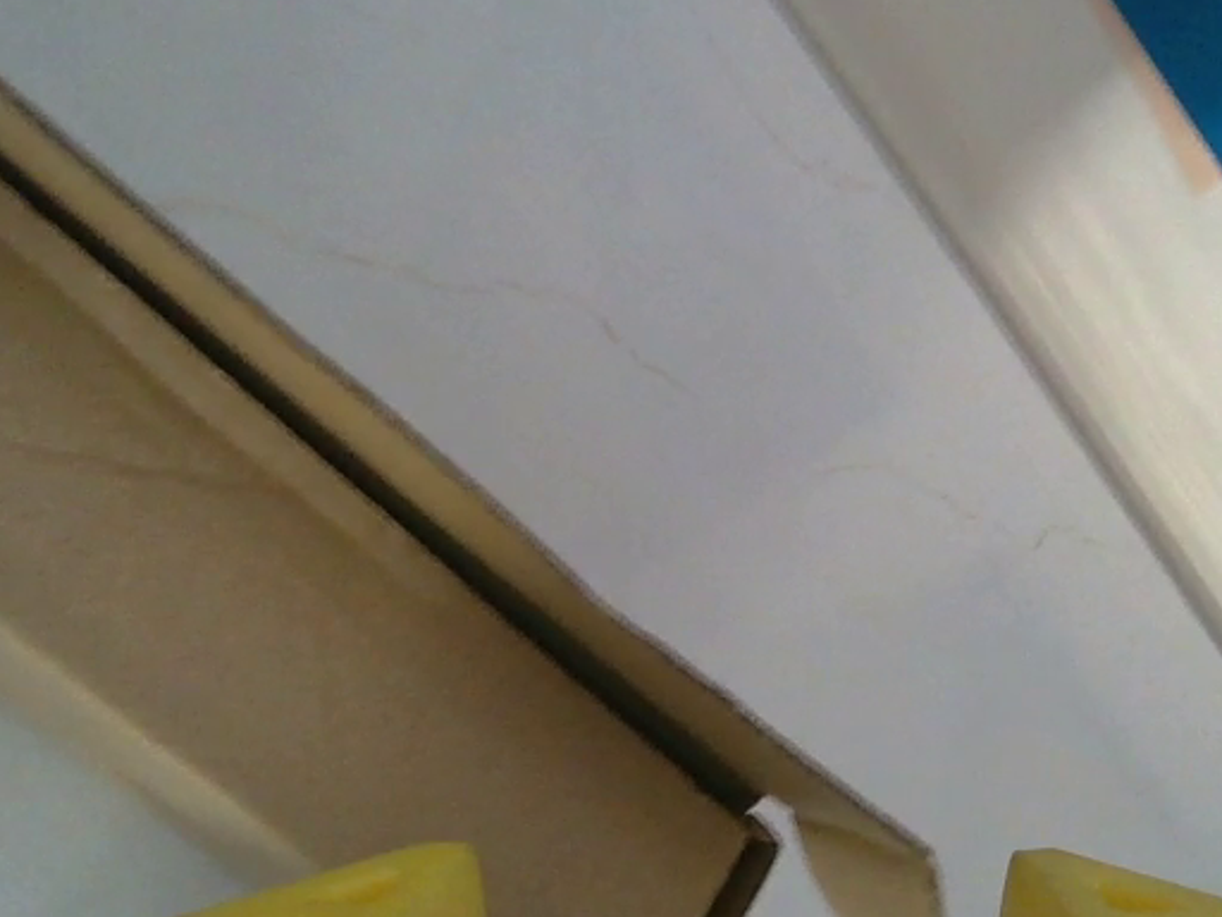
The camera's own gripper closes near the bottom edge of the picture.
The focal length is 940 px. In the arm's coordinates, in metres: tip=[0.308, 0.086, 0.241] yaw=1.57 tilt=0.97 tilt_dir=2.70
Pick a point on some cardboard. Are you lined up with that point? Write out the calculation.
Cardboard: at (254, 600)
Going straight down, the gripper lands at: (502, 899)
Error right in the picture ≈ -0.045 m
Error up in the picture ≈ 0.043 m
Picture right, in the arm's axes = (cos(yaw), sin(yaw)) = (cos(1.57), sin(1.57)) = (0.001, 1.000)
Picture up, in the arm's axes = (-sin(yaw), cos(yaw)) = (-1.000, 0.001)
Move = error right × picture right + error up × picture up = -0.045 × (0.001, 1.000) + 0.043 × (-1.000, 0.001) = (-0.043, -0.045) m
New position = tip + move = (0.308, 0.086) + (-0.043, -0.045) = (0.265, 0.041) m
Length of the move = √((-0.043)² + (-0.045)²) = 0.062 m
Lined up (within 0.02 m)? 0.062 ≥ 0.02, so no
